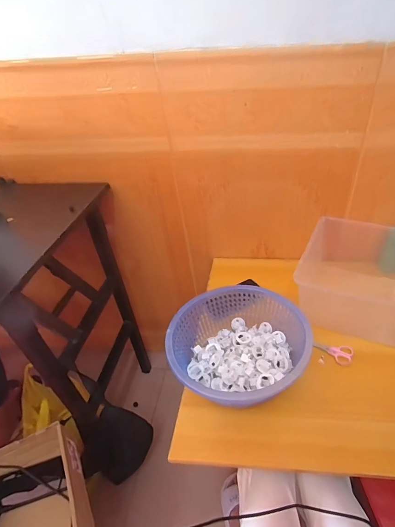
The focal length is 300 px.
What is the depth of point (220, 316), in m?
0.581
